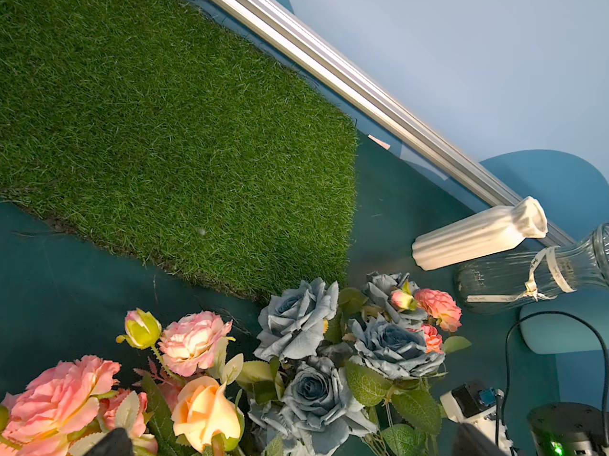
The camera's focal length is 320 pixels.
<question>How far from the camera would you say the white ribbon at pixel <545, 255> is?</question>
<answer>It's 0.473 m away.</answer>
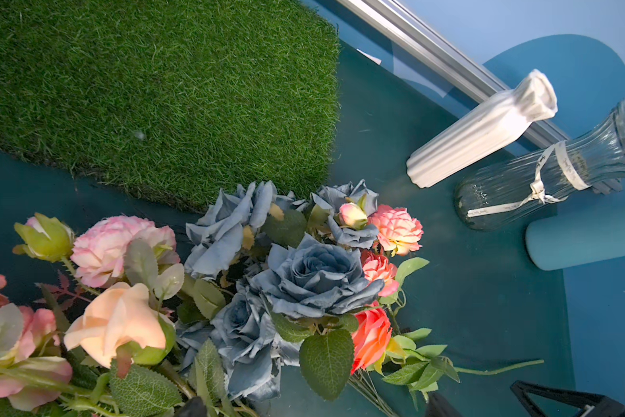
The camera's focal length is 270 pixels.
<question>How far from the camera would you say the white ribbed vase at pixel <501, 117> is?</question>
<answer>It's 0.302 m away.</answer>
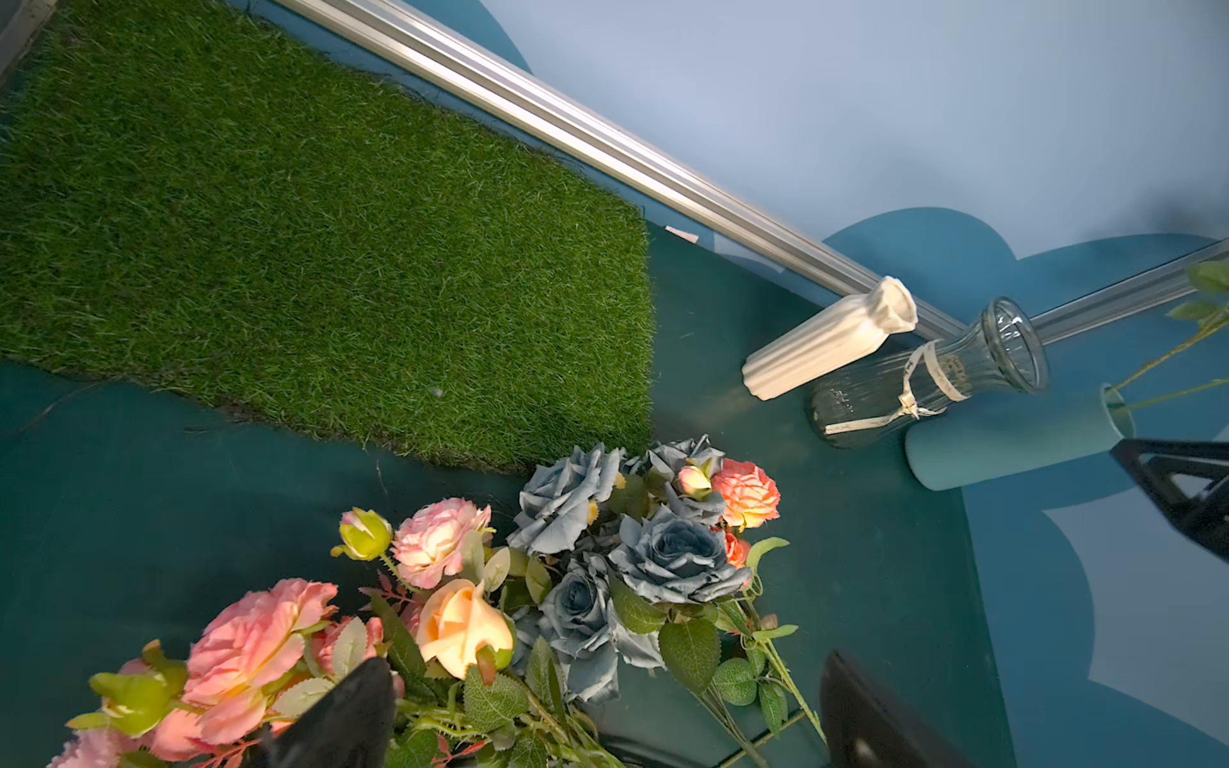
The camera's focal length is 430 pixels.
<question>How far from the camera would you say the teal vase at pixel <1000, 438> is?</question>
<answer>It's 0.544 m away.</answer>
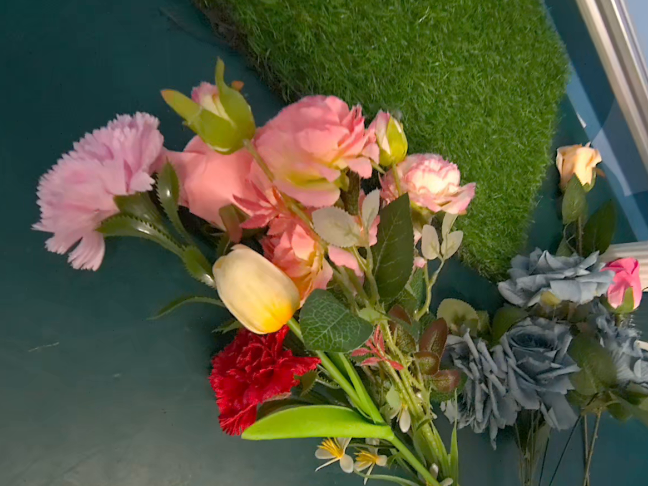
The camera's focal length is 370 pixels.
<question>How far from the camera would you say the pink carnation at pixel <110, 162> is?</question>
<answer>It's 0.156 m away.</answer>
